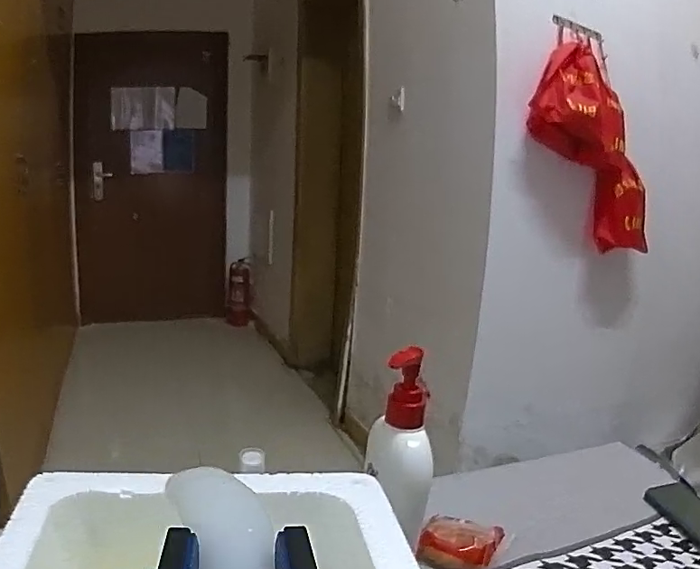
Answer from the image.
- less depth (the point at x=243, y=359 vs the point at x=365, y=416): the point at x=365, y=416
- camera depth of the point at x=459, y=544: 0.4 meters
- depth of the point at x=328, y=194: 2.9 meters
- farther target (the point at x=584, y=187, the point at x=172, y=107): the point at x=172, y=107
- Euclidean the point at x=459, y=544–the point at x=243, y=359: 2.7 meters
